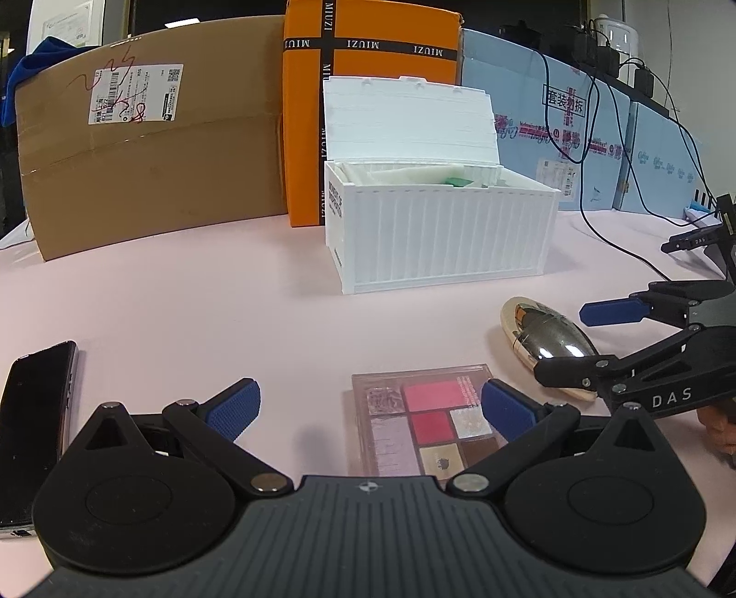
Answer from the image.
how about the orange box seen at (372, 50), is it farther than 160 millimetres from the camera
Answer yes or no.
yes

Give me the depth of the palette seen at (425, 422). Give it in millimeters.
approximately 173 millimetres

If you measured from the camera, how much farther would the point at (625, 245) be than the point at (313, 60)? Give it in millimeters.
approximately 140 millimetres

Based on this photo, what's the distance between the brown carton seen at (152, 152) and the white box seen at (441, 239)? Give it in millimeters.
approximately 372 millimetres

